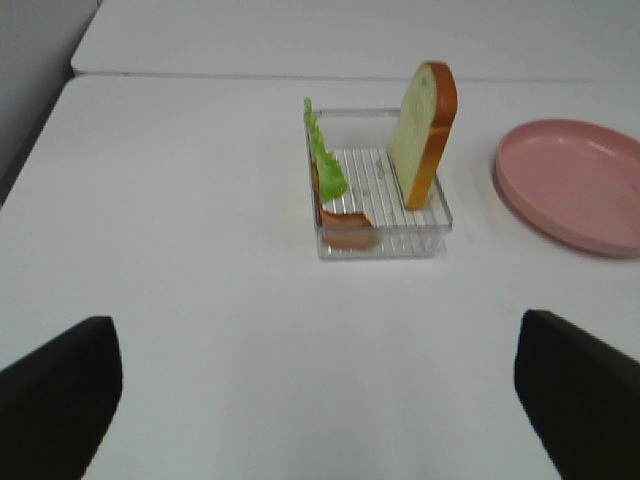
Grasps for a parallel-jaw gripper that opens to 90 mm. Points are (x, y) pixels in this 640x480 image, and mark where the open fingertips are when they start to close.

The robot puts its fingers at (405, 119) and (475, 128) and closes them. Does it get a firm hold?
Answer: Yes

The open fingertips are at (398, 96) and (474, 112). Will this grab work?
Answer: Yes

